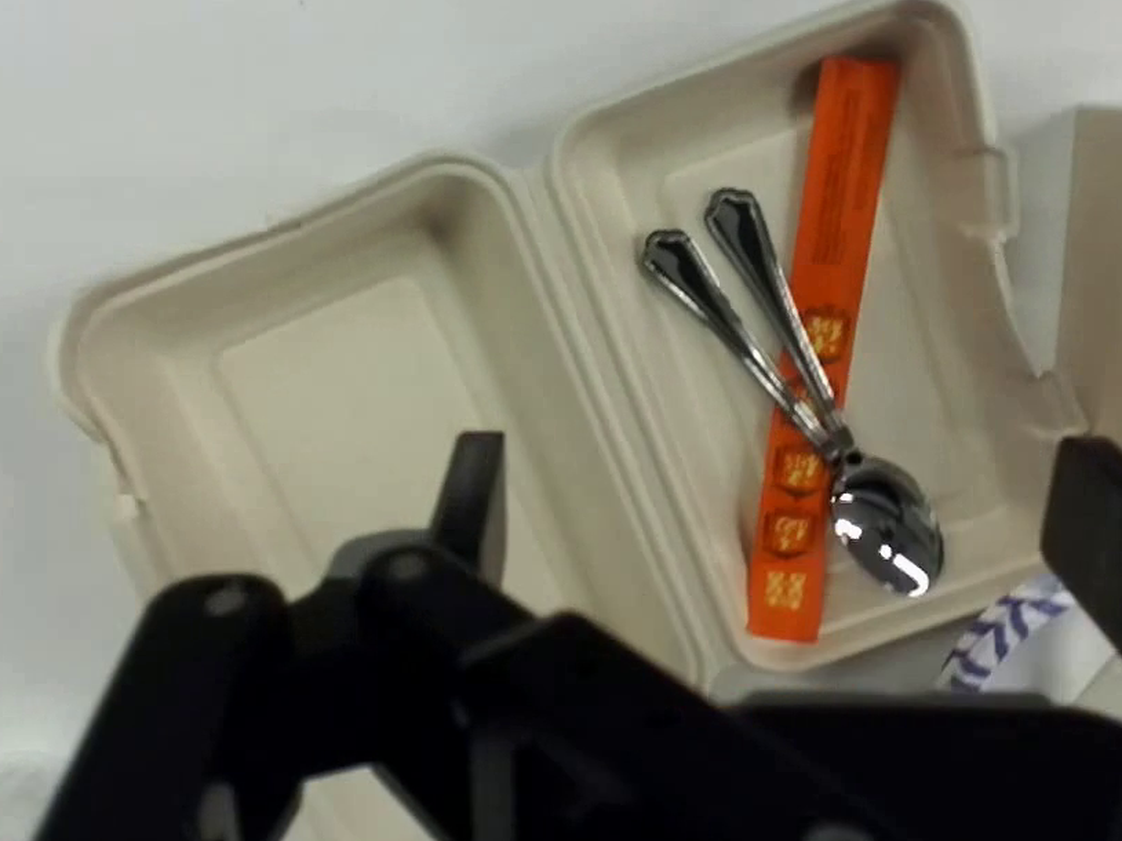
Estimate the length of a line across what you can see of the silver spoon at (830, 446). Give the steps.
Actual size: about 17.0 cm
Endpoints: (675, 231), (931, 585)
Size in pixels = sqrt((931 - 675)^2 + (585 - 231)^2) = 437 px
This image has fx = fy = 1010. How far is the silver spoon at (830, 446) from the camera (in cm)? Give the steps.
Distance from the camera = focal length * actual size / size in pixels = 1010 * 17.0 / 437 = 39.3 cm
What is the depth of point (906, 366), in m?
0.384
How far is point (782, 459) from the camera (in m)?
0.386
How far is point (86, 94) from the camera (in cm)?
35.3
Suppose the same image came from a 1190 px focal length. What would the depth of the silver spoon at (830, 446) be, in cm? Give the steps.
Distance from the camera = focal length * actual size / size in pixels = 1190 * 17.0 / 437 = 46.3 cm
